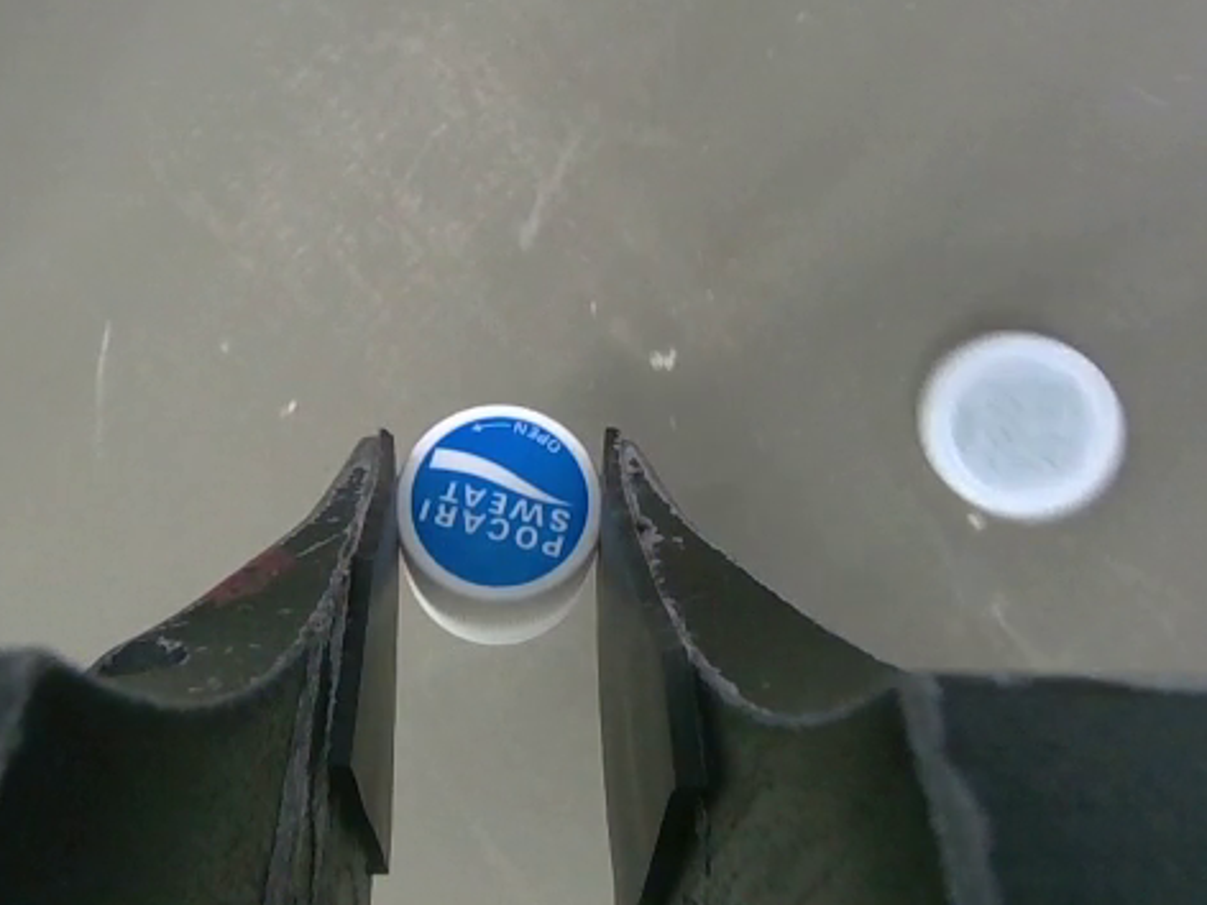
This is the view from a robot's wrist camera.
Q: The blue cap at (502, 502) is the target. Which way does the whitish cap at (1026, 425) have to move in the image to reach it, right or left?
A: Left
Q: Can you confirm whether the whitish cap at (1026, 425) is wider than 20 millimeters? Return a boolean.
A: True
